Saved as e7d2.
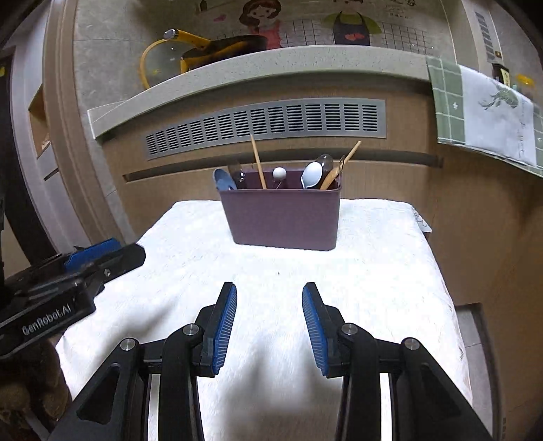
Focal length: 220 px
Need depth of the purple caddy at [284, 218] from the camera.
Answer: 31.6 centimeters
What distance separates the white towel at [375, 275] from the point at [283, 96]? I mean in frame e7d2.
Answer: 35.9 centimeters
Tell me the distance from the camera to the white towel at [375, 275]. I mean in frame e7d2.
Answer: 26.7 centimeters
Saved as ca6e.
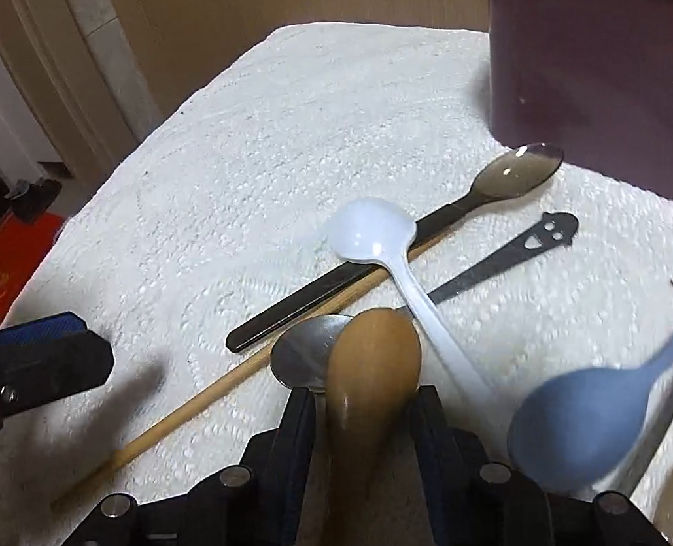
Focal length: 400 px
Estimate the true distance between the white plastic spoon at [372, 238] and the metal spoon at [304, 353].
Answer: 5.3 centimeters
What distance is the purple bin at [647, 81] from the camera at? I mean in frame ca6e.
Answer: 11.6 centimeters
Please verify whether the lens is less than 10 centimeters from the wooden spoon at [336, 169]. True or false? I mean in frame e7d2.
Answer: False
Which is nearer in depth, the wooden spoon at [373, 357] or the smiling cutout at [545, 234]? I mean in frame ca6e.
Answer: The wooden spoon
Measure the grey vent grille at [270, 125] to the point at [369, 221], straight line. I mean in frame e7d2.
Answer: 27.1 centimeters
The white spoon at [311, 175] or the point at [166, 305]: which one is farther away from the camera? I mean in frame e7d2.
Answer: The white spoon at [311, 175]
